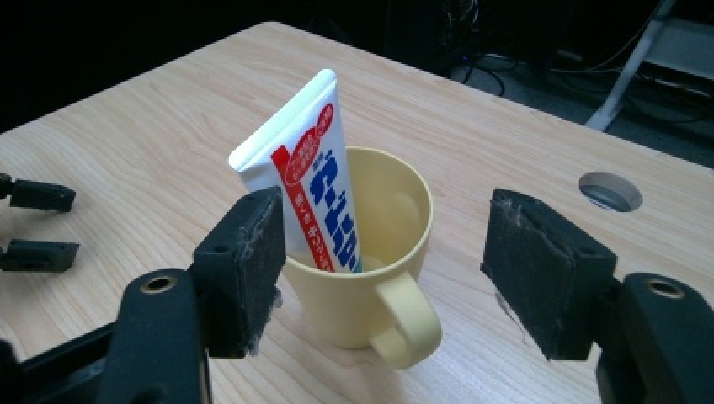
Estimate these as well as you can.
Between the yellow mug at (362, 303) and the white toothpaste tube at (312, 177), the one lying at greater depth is the yellow mug.
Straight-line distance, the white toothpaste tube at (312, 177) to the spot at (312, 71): 15 in.
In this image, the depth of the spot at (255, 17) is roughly 49 in.
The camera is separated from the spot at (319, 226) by 6 in.
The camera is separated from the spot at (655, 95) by 62 in.
